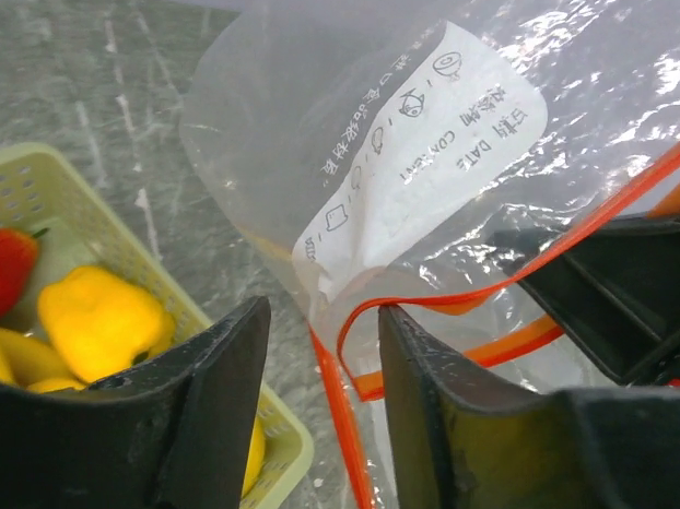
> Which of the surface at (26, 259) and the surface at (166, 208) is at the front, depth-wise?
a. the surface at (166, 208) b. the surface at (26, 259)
b
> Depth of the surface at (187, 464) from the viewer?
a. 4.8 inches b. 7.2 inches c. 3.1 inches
c
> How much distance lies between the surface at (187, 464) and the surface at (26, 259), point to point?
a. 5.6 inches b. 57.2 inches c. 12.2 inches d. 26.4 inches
c
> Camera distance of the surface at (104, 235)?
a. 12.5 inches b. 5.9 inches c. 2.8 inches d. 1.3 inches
a
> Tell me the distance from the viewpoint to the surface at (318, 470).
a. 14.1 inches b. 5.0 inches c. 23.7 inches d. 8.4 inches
a
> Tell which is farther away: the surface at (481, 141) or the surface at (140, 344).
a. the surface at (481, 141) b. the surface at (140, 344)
b
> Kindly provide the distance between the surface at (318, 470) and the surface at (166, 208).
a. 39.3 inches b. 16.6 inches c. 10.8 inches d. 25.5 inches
c
